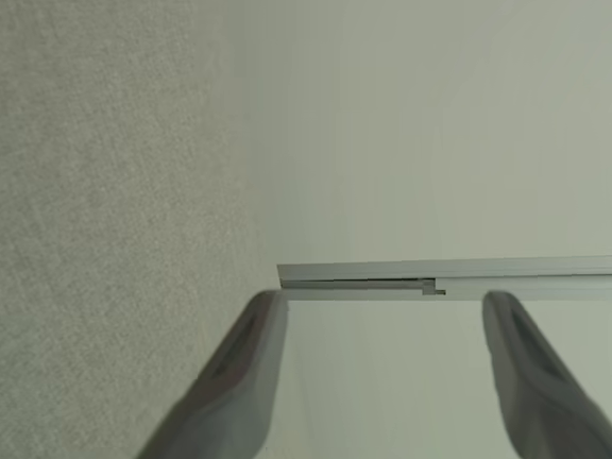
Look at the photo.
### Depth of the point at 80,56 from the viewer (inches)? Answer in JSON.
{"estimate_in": 8.7}

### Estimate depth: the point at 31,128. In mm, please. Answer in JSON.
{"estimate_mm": 196}

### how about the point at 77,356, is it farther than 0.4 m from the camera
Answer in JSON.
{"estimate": false}

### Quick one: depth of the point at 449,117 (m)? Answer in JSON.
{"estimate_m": 0.548}

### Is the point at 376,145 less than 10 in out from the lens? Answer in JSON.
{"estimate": false}

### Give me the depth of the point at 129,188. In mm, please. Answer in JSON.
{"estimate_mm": 245}

